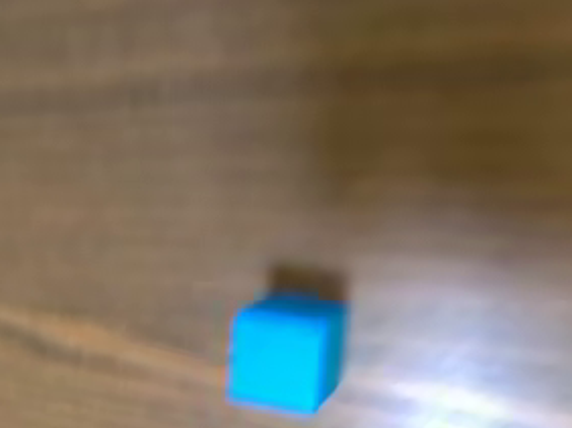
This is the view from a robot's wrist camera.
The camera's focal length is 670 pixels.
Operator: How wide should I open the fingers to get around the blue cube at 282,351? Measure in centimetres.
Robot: 3.1 centimetres.
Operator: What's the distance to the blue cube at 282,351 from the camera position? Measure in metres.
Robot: 0.185 metres.
